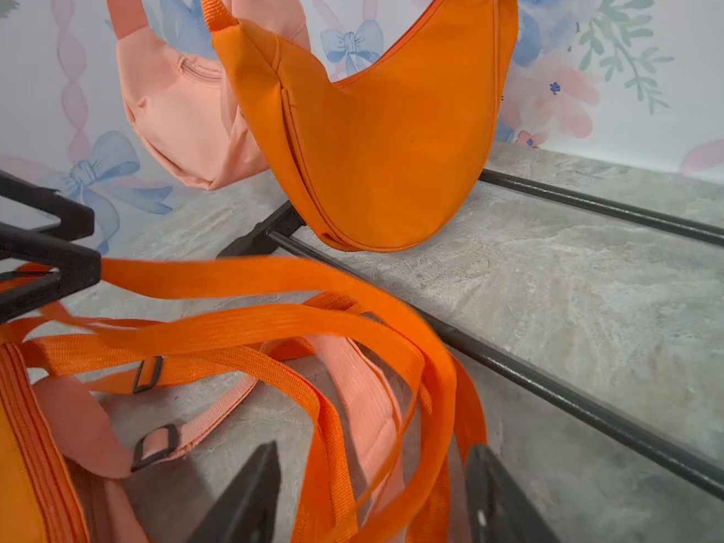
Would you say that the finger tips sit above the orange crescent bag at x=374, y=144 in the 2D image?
no
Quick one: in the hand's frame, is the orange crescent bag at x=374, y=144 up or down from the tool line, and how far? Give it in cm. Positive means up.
2.6
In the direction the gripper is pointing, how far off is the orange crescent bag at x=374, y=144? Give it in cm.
25.1
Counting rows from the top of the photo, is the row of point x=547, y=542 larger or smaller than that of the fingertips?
larger
